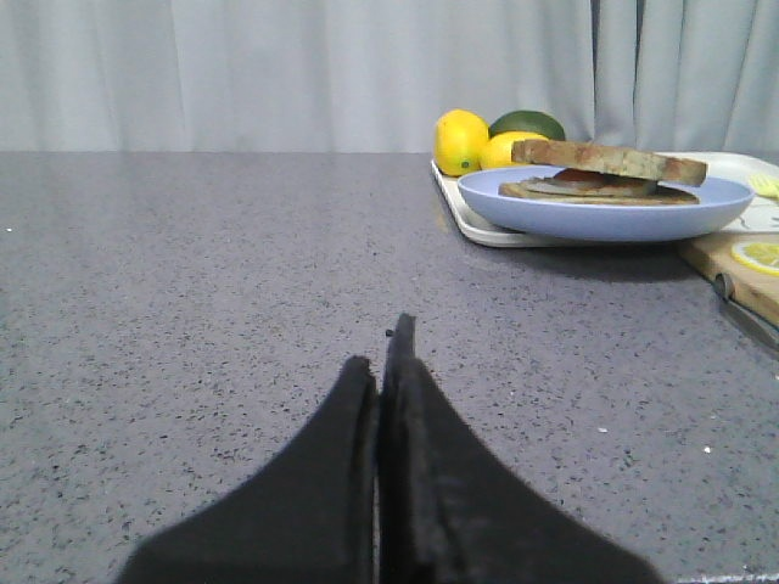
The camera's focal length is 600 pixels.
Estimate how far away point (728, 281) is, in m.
0.384
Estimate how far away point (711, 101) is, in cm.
77.8
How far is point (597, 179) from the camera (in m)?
0.453
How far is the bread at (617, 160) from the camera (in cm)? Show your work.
Actual size ≈ 13.9 cm
Endpoints: (512, 146), (705, 173)
Size in pixels = √((705 - 512)² + (173 - 146)²) = 195 px
Distance from the camera = focal length × actual size / size in pixels = 600 × 13.9 / 195 = 42.8 cm
